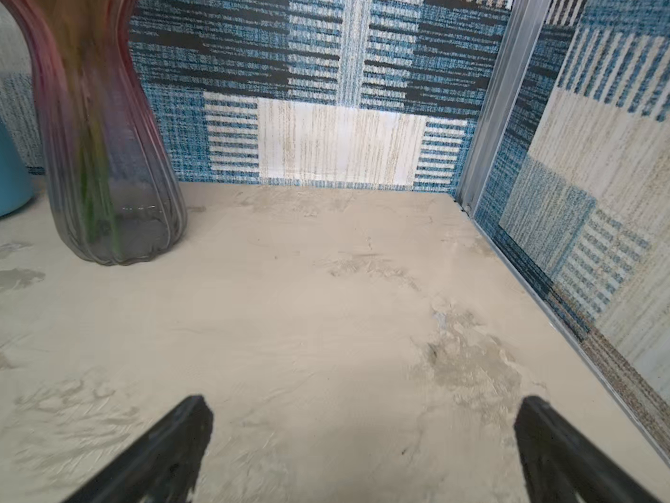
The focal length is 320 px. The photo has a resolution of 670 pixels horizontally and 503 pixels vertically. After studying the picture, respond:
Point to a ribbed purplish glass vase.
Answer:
(105,152)

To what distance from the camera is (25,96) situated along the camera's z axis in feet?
1.401

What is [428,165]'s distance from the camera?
52.8cm

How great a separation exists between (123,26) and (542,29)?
47.5 centimetres

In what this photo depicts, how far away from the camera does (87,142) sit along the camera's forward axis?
0.878 feet

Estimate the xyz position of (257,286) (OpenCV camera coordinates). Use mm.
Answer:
(-73, 30, 319)

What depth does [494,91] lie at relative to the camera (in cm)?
45.2

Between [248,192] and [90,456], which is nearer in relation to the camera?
[90,456]

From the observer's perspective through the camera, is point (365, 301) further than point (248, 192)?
No

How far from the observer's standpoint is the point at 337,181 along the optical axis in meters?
0.529

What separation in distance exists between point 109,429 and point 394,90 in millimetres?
467

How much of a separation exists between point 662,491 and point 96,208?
469mm

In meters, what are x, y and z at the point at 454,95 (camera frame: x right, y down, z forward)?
(0.187, -0.226, 0.471)

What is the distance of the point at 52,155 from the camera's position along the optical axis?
0.271m

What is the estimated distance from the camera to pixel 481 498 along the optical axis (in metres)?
0.194

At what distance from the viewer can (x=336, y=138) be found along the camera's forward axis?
1.611 feet

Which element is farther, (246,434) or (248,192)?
(248,192)
